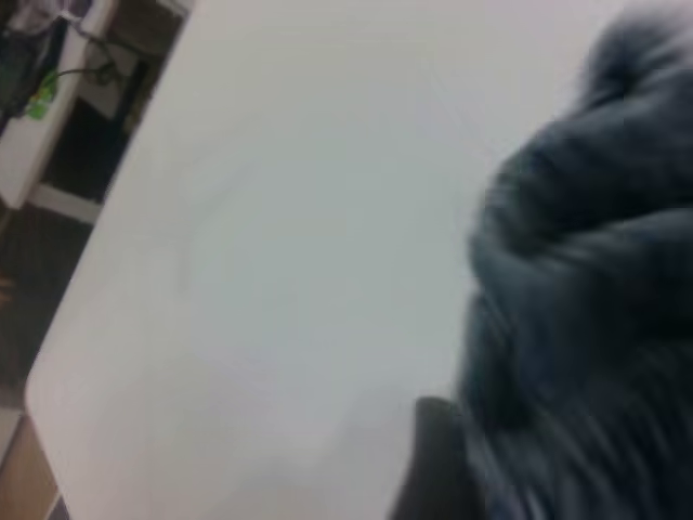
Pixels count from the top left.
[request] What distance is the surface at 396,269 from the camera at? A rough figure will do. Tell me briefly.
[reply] From where the picture was taken, the surface at 396,269 is about 36 centimeters away.
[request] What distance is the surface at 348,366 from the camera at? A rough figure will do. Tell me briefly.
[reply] From where the picture was taken, the surface at 348,366 is about 36 centimeters away.
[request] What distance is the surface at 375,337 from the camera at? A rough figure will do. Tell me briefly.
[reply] From where the picture was taken, the surface at 375,337 is about 35 centimeters away.
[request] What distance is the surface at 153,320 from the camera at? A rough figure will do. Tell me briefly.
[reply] From where the picture was taken, the surface at 153,320 is about 55 centimeters away.
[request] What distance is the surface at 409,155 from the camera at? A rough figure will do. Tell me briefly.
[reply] From where the picture was taken, the surface at 409,155 is about 38 centimeters away.
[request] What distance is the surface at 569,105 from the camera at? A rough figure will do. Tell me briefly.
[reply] From where the picture was taken, the surface at 569,105 is about 31 centimeters away.
